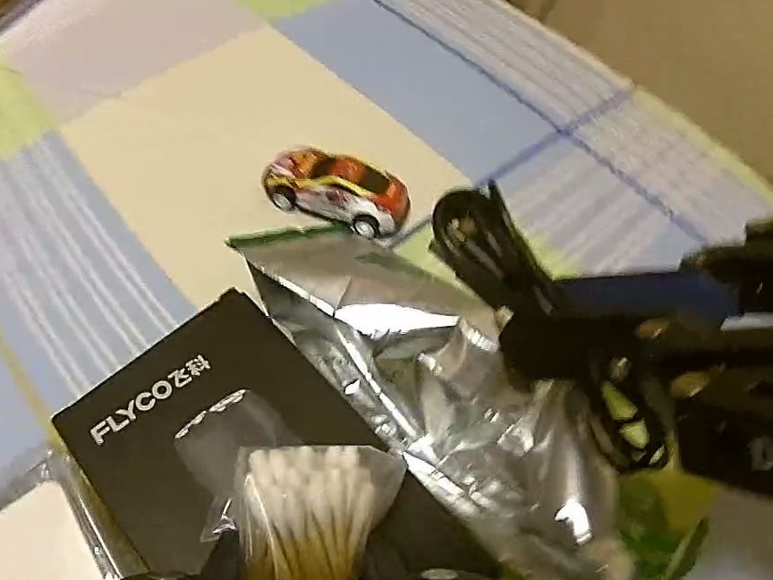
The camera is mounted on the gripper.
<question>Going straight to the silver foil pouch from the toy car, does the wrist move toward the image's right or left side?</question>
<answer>right</answer>
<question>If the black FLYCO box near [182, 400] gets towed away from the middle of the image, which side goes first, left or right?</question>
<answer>left</answer>
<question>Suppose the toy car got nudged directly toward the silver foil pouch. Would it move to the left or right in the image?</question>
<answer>right</answer>
